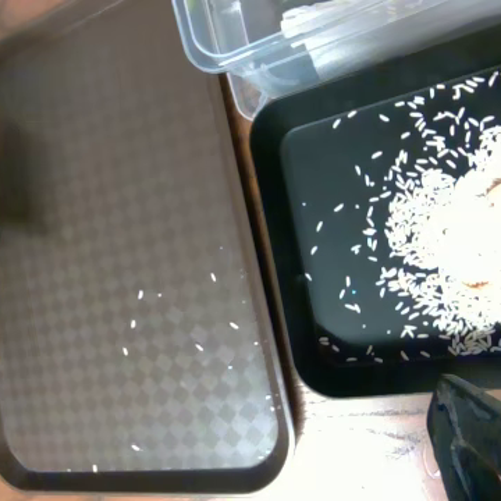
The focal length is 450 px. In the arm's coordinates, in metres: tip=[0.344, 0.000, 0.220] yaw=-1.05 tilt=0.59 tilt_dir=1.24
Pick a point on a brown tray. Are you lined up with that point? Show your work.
Brown tray: pixel (118, 213)
Spot straight below the gripper: (339, 303)
Offset right in the image ≈ -0.177 m
Offset up in the image ≈ 0.066 m
Image right, in the arm's axes = (cos(yaw), sin(yaw)) = (cos(-1.05), sin(-1.05)) = (0.498, -0.867)
Image up, in the arm's axes = (-sin(yaw), cos(yaw)) = (0.867, 0.498)
Move = offset right × image right + offset up × image up = -0.177 × (0.498, -0.867) + 0.066 × (0.867, 0.498) = (-0.031, 0.186) m
Goal = tip + move = (0.344, 0.000) + (-0.031, 0.186) = (0.313, 0.186) m
Length of the move = √((-0.031)² + 0.186²) = 0.189 m
Lined up (within 0.02 m)? 0.189 ≥ 0.02, so no
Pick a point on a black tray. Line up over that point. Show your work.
Black tray: pixel (305, 157)
Spot straight below the gripper: (339, 303)
Offset right in the image ≈ -0.023 m
Offset up in the image ≈ 0.100 m
Image right, in the arm's axes = (cos(yaw), sin(yaw)) = (cos(-1.05), sin(-1.05)) = (0.498, -0.867)
Image up, in the arm's axes = (-sin(yaw), cos(yaw)) = (0.867, 0.498)
Move = offset right × image right + offset up × image up = -0.023 × (0.498, -0.867) + 0.100 × (0.867, 0.498) = (0.075, 0.070) m
Goal = tip + move = (0.344, 0.000) + (0.075, 0.070) = (0.419, 0.070) m
Length of the move = √(0.075² + 0.070²) = 0.103 m
Lined up to begin with (within 0.02 m)? 0.103 ≥ 0.02, so no
